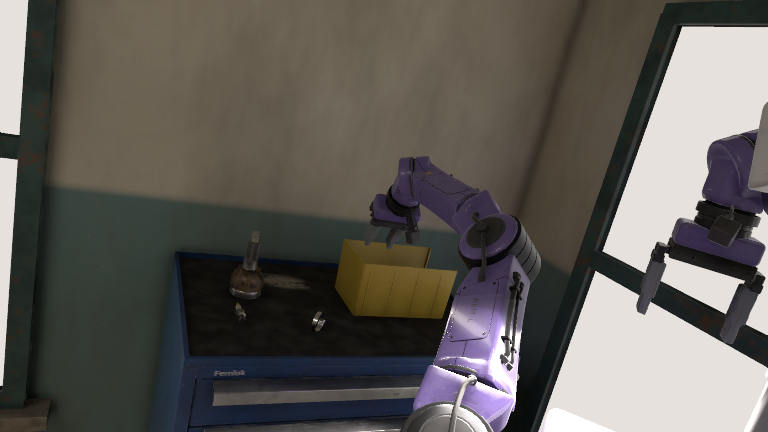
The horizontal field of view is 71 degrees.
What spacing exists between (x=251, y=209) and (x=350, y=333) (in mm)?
413

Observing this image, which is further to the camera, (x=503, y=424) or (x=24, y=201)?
(x=24, y=201)

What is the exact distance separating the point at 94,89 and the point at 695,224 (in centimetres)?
109.8

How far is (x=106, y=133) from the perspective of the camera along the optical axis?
1.121 meters

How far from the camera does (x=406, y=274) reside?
46.33 inches

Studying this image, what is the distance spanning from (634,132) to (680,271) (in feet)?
1.064

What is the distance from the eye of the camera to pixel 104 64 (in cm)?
108.0

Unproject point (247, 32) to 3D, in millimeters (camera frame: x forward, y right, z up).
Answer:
(1162, -297, 399)

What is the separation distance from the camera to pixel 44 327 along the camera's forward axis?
47.15 inches

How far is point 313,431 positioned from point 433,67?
0.893m

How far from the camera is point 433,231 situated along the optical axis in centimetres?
151.0

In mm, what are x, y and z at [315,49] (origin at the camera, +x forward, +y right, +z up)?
(1228, -157, 382)

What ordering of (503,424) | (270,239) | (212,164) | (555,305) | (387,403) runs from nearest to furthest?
1. (503,424)
2. (387,403)
3. (212,164)
4. (270,239)
5. (555,305)

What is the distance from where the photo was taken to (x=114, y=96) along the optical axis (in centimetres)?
110.5

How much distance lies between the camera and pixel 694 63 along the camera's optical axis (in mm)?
1125

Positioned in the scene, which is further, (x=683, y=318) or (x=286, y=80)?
(x=286, y=80)

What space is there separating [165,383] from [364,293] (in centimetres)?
44.6

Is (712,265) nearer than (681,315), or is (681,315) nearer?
(712,265)

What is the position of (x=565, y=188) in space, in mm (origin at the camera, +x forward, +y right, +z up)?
(1437, 488, 74)

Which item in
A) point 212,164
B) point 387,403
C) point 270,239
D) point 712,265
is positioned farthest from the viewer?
point 270,239

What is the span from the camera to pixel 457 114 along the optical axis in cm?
142.0

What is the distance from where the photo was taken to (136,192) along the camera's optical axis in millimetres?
1180

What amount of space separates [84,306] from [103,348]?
0.388 ft
